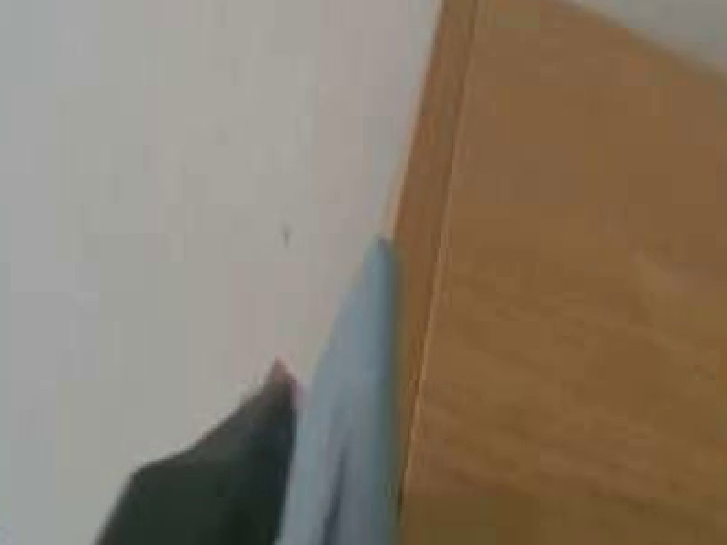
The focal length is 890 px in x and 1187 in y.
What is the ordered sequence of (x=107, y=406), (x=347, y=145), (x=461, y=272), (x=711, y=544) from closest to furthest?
(x=711, y=544), (x=461, y=272), (x=347, y=145), (x=107, y=406)

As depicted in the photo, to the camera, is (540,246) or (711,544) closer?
(711,544)

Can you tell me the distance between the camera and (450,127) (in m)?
0.29

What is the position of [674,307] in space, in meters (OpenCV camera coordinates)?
(0.095, 0.008, 0.264)

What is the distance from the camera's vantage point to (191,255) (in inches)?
19.05

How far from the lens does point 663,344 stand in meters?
0.25

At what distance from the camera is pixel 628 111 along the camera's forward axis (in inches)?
12.91

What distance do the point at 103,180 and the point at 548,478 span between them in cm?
32.2

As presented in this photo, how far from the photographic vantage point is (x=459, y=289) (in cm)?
24.6

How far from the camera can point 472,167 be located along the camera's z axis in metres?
0.28

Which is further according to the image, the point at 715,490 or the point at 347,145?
the point at 347,145

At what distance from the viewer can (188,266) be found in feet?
1.60

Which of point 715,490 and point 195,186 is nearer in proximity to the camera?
point 715,490

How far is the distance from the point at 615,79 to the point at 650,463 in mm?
150

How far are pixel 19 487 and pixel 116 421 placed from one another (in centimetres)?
8.9

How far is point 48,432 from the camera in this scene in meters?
0.56

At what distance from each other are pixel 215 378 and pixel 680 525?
0.34m

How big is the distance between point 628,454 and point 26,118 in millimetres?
348

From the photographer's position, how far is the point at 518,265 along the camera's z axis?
25.8 centimetres

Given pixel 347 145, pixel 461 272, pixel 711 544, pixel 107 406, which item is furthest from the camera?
pixel 107 406

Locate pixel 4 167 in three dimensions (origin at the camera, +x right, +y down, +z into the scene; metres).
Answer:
(-0.179, -0.039, 0.481)

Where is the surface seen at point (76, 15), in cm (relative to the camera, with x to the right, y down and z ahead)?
(-13.0, -8.8, 43.7)

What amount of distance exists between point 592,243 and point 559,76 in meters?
0.07
